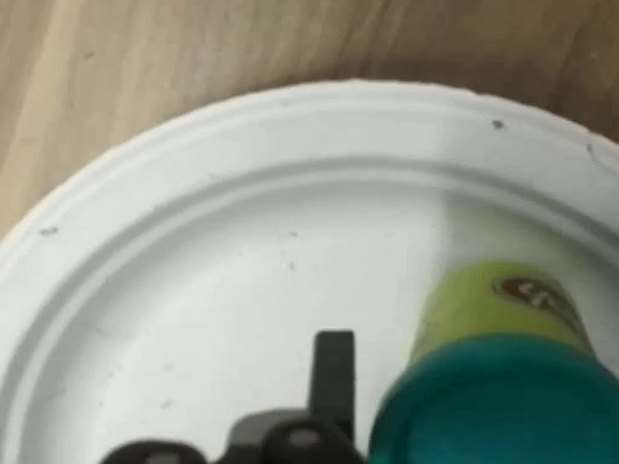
Q: the surface at x=162, y=337 or the surface at x=452, y=382 nearer to camera
a) the surface at x=452, y=382
b) the surface at x=162, y=337
A: a) the surface at x=452, y=382
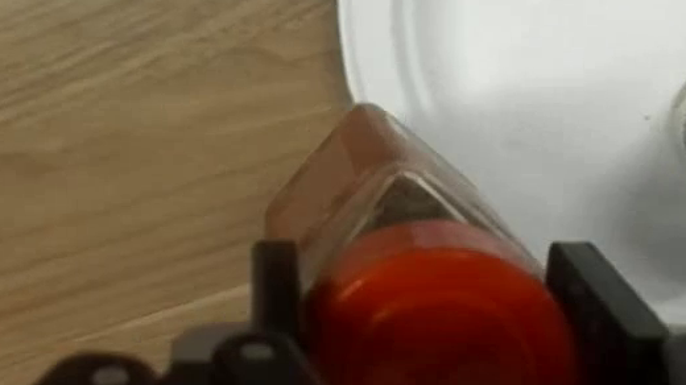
Q: the surface at x=351, y=153 or the surface at x=252, y=147 nearer to camera
a) the surface at x=351, y=153
b) the surface at x=252, y=147
A: a) the surface at x=351, y=153
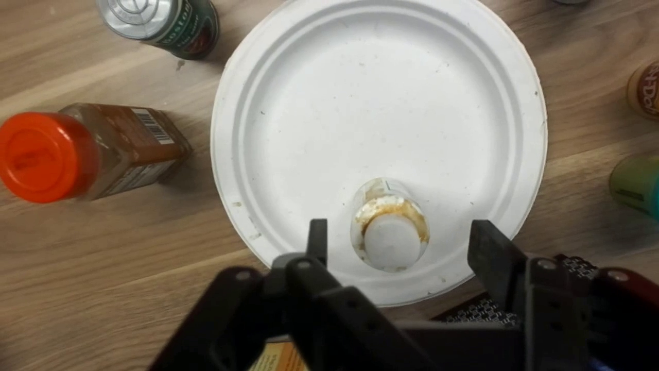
Q: the surface at x=109, y=328 or the surface at x=201, y=26 nearer to camera
a) the surface at x=109, y=328
b) the surface at x=201, y=26
A: b) the surface at x=201, y=26
